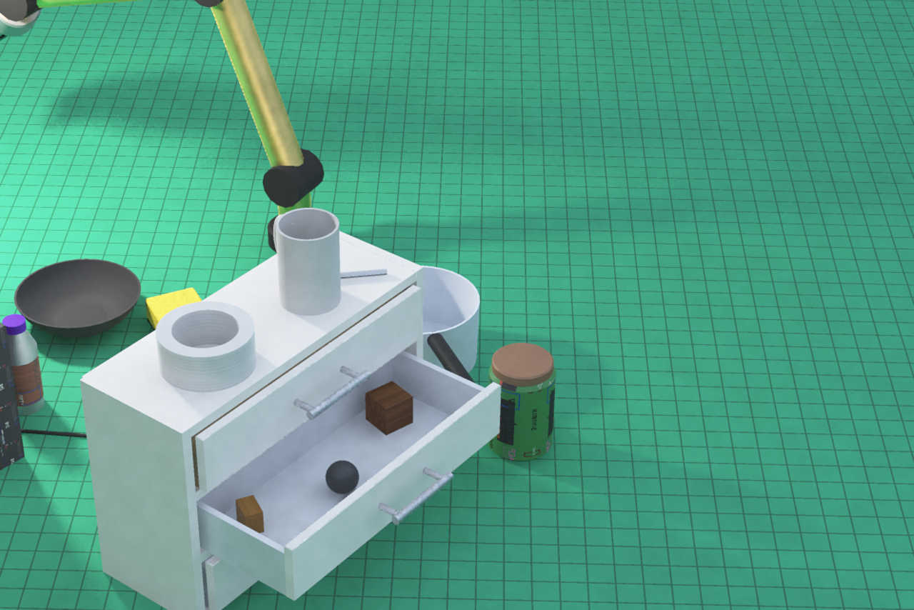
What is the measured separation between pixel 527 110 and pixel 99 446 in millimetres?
1329

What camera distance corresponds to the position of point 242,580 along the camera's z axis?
221.6 cm

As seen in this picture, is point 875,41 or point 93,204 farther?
point 875,41

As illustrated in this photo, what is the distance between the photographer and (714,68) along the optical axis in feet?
11.185

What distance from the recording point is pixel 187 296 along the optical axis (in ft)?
8.872

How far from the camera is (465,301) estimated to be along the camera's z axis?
2661 mm

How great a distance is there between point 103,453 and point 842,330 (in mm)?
1124

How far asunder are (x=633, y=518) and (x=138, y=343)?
2.162 ft

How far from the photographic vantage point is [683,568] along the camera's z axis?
2.295 m

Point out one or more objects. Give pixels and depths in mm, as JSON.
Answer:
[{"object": "ball", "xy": [342, 477], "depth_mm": 2210}]

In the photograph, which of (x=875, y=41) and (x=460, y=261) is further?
(x=875, y=41)

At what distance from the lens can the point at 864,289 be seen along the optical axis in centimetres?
281.2

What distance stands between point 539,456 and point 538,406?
83mm

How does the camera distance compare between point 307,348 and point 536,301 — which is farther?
point 536,301

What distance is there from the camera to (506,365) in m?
2.406

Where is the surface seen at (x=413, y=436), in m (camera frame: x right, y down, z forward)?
(-0.054, 0.162, 2.330)

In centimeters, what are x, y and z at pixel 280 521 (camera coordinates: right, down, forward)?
(-20.4, 25.2, 219.3)

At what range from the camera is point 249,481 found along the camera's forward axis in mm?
2221
